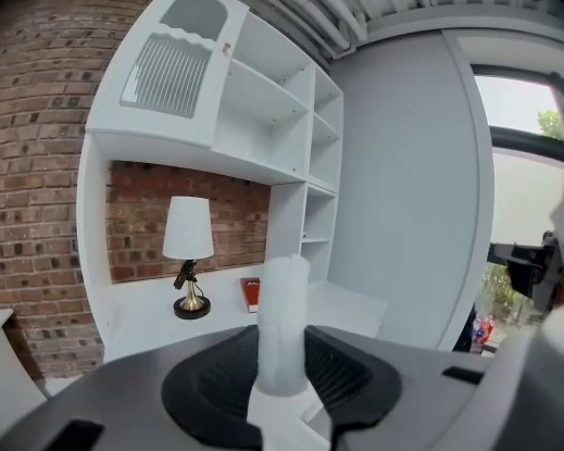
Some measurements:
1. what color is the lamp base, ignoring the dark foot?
gold / brass
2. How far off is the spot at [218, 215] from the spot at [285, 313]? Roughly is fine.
About 73 centimeters
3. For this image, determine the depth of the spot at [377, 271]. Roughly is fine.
About 100 centimeters
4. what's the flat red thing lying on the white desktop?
It looks like a red book.
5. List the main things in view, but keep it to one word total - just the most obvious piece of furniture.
Shelves
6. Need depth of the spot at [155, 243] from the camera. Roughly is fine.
About 56 centimeters
